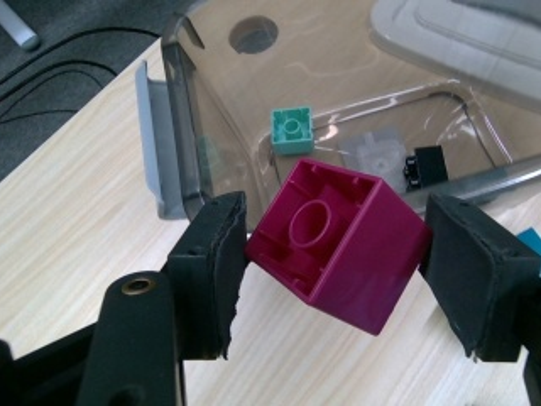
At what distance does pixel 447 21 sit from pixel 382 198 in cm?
32.2

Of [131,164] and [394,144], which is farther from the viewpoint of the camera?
[131,164]

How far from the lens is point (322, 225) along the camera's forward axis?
0.093m

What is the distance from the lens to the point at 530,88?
28.2 cm

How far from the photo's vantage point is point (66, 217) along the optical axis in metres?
0.333

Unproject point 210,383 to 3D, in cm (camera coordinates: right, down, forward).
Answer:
(-4.1, 12.5, 25.8)

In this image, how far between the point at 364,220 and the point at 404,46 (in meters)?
0.300

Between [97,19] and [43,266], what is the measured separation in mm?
1396

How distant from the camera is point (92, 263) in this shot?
0.311m

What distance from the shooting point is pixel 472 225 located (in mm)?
78

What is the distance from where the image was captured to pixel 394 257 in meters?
0.089

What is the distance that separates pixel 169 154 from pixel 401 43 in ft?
0.820

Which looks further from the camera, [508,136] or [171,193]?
[508,136]

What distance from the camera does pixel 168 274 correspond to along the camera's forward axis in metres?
0.075

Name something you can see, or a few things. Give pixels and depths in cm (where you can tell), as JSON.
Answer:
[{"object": "clear brick", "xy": [374, 154]}, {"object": "green brick", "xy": [293, 129], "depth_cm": 29.5}, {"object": "magenta brick", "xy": [335, 244], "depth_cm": 8.7}, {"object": "black brick", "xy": [428, 166], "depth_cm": 24.7}, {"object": "clear smoky bin", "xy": [200, 159]}]

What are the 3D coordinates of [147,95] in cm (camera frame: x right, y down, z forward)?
(-6.4, -5.6, 19.8)

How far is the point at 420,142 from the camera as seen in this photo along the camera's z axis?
0.956 feet

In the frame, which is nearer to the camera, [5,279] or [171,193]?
[171,193]
